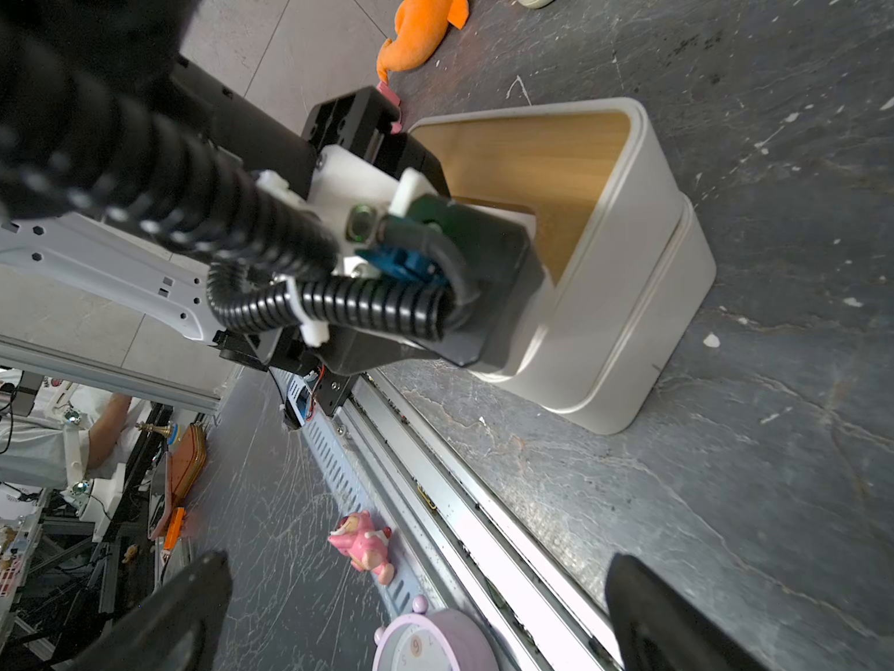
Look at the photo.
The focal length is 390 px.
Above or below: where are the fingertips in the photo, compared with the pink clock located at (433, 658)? Above.
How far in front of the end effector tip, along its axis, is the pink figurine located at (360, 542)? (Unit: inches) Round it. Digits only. 6
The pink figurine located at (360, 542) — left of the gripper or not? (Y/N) Y.
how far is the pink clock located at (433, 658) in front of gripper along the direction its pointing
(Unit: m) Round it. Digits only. 0.07
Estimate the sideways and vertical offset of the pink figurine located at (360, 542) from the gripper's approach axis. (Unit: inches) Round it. 2 to the left, then 7 down
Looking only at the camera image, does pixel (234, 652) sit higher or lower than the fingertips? Lower.
